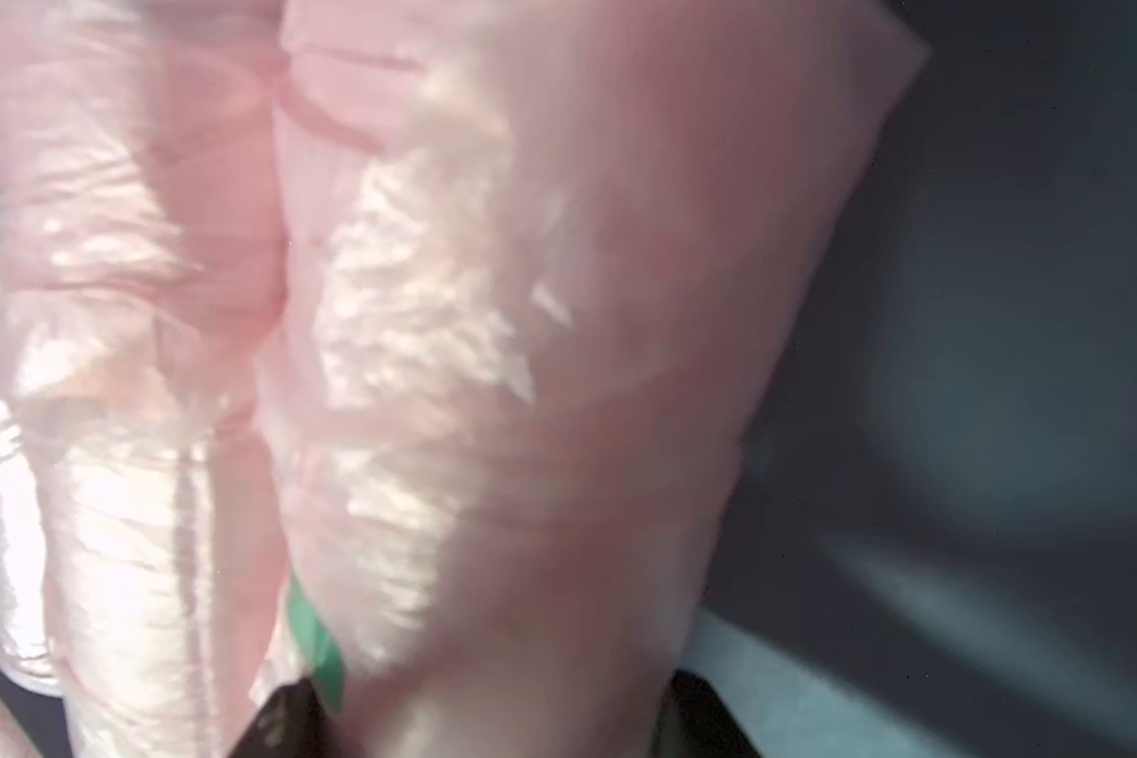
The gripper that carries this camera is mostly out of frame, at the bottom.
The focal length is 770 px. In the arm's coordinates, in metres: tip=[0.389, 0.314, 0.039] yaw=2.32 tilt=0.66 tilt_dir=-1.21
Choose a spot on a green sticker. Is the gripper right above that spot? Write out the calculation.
Green sticker: pixel (314, 637)
Going straight down, the gripper lands at: (496, 730)
Error right in the image ≈ -0.011 m
Error up in the image ≈ 0.019 m
Image right, in the arm's axes = (cos(yaw), sin(yaw)) = (cos(2.32), sin(2.32)) = (-0.681, 0.732)
Image up, in the arm's axes = (-sin(yaw), cos(yaw)) = (-0.732, -0.681)
Move = error right × image right + error up × image up = -0.011 × (-0.681, 0.732) + 0.019 × (-0.732, -0.681) = (-0.006, -0.021) m
Target = tip + move = (0.389, 0.314) + (-0.006, -0.021) = (0.383, 0.293) m
Length of the move = √((-0.006)² + (-0.021)²) = 0.022 m
Lined up (within 0.02 m)? 0.022 ≥ 0.02, so no
